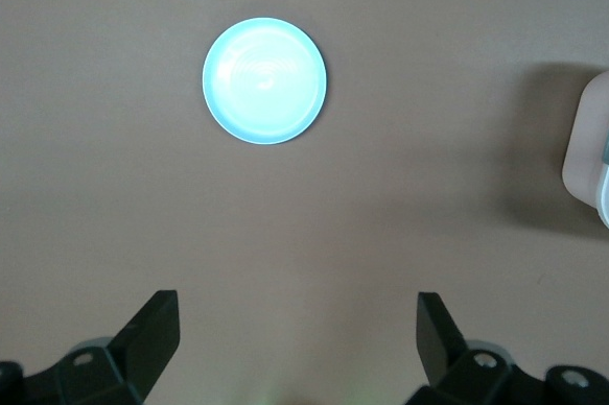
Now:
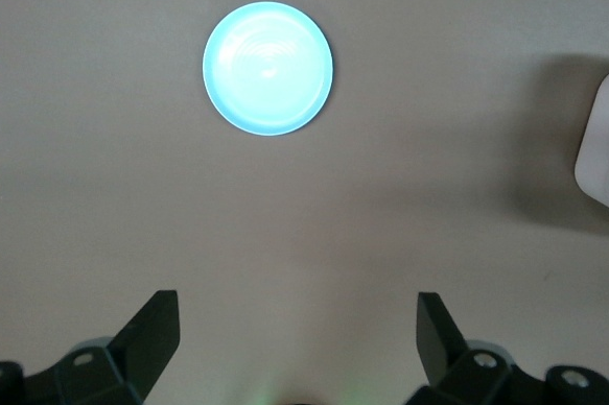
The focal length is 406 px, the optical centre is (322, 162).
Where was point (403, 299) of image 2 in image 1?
[402, 303]
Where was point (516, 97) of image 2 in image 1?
[503, 104]
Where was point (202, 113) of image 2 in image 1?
[202, 124]
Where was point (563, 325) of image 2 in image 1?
[558, 327]
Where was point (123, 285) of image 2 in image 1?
[125, 293]
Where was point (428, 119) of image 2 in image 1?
[419, 127]
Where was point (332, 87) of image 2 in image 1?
[326, 97]
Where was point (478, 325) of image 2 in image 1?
[474, 328]
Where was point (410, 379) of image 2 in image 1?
[409, 381]
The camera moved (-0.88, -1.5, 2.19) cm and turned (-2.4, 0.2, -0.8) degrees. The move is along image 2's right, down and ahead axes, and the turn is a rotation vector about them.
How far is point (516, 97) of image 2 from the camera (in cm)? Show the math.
Same point in image 1: (503, 104)
Lens distortion: small
With the camera's turn undone = (503, 104) rotated by (2.4, -0.2, 0.8) degrees = (503, 89)
Parallax in x = 503 - 516 = -13 px
Pixels from centre = 503 - 322 = 181 px
Depth = (focal length * move right - pixels from centre * move ahead) / parallax = (406 * (-0.88) - 181 * 2.19) / (-13) = (-357.28 - 396.39) / (-13) = -753.67 / (-13) = 58.0 cm
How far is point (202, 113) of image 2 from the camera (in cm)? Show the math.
Same point in image 1: (202, 124)
Lens distortion: small
With the camera's turn undone = (202, 124) rotated by (2.4, -0.2, 0.8) degrees = (201, 105)
Parallax in y = 105 - 113 = -8 px, too small to triangulate
Estimated depth ≈ 60.4 cm
